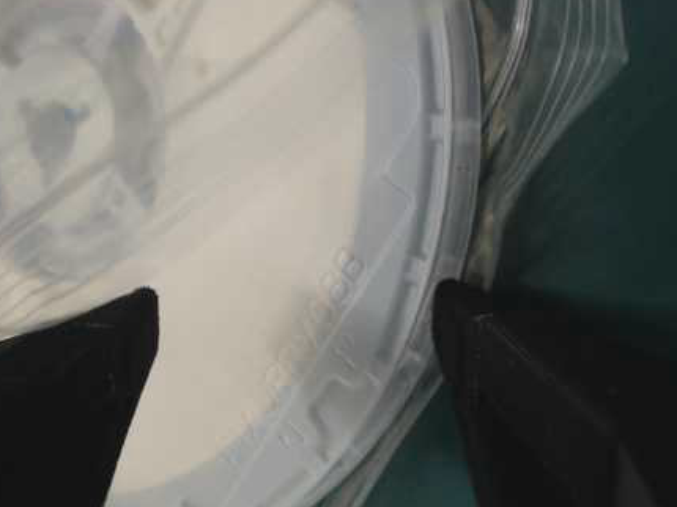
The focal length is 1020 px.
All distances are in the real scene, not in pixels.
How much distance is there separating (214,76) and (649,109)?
76 mm

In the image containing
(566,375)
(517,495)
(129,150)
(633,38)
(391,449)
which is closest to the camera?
(566,375)

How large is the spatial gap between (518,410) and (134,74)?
0.397ft

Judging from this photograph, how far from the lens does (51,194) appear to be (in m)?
0.21

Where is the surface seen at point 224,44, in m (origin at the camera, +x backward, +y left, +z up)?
(-0.182, 0.020, 0.037)

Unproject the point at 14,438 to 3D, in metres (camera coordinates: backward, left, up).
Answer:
(-0.109, 0.035, -0.020)

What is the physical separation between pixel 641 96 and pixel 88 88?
10.6 centimetres

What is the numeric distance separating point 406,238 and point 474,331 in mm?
44

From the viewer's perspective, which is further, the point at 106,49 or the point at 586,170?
the point at 106,49

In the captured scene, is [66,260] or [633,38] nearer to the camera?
[633,38]

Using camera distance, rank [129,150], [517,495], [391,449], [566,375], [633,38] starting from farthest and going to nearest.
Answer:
[129,150] > [391,449] > [633,38] > [517,495] > [566,375]

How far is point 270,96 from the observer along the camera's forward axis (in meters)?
0.18

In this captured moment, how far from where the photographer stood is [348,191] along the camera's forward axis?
0.17m

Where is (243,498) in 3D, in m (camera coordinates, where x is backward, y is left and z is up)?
(-0.184, 0.017, -0.044)

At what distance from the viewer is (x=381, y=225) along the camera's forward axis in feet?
0.55

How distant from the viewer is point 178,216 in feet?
0.62

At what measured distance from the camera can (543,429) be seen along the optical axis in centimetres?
8.7

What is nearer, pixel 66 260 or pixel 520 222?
pixel 520 222

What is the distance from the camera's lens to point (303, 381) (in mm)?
176

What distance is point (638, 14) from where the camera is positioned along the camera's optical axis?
0.487ft

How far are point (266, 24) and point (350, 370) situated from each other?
2.40 inches

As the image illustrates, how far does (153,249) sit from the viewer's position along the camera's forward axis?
19.3cm
